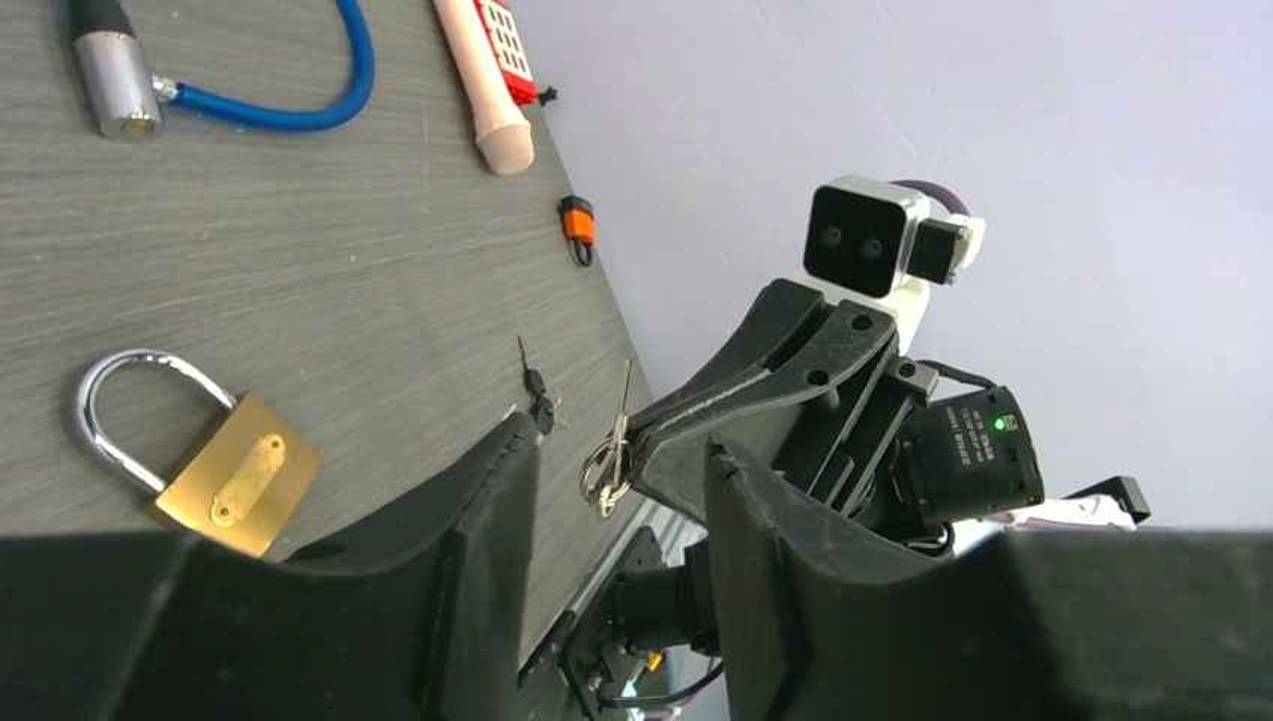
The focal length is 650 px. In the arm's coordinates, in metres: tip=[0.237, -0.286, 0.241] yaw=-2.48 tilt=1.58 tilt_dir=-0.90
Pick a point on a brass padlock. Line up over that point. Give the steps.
Brass padlock: at (231, 496)
Spot straight below the gripper: (84, 618)
Offset right in the image ≈ 0.022 m
Offset up in the image ≈ 0.056 m
Image right, in the arm's axes = (cos(yaw), sin(yaw)) = (cos(-2.48), sin(-2.48)) = (-0.789, -0.614)
Image up, in the arm's axes = (-sin(yaw), cos(yaw)) = (0.614, -0.789)
Move = offset right × image right + offset up × image up = 0.022 × (-0.789, -0.614) + 0.056 × (0.614, -0.789) = (0.017, -0.058) m
Target = tip + move = (0.237, -0.286) + (0.017, -0.058) = (0.254, -0.344) m
Distance to move = √(0.017² + (-0.058)²) = 0.060 m
Lined up before the move (within 0.02 m)? 0.060 ≥ 0.02, so no
